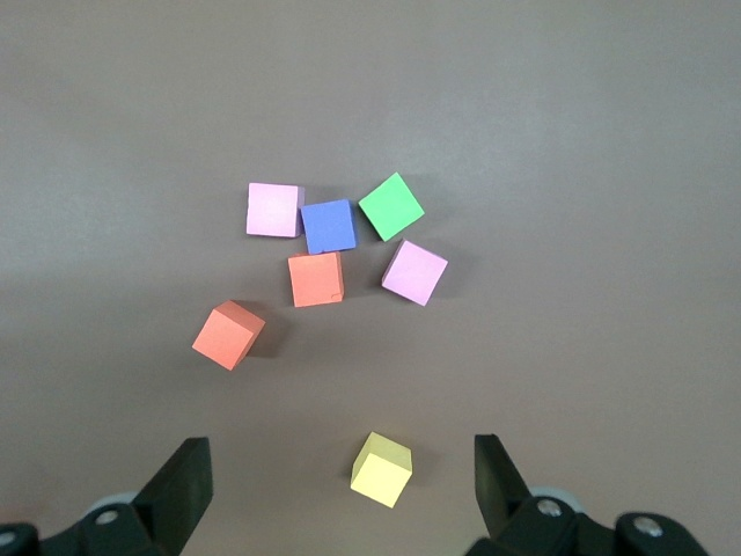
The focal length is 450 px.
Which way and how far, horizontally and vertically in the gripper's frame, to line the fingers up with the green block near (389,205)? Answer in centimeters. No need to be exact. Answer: The gripper should go 3 centimeters to the right and 10 centimeters up.
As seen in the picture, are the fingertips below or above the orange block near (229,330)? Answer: In the picture, the fingertips are below the orange block near (229,330).
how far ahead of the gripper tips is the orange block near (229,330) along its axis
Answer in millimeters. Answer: 398 millimeters.
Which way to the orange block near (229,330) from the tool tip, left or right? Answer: Confirmed: left.
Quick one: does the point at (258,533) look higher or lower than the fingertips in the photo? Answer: In the photo, the point at (258,533) appears lower than the fingertips.
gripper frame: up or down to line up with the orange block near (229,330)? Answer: You'd move down.
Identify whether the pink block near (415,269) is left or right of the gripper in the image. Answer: Right!
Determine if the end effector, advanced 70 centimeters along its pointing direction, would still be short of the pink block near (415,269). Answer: No.
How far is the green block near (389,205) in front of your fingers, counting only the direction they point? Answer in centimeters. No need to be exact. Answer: The green block near (389,205) is 39 centimeters ahead.
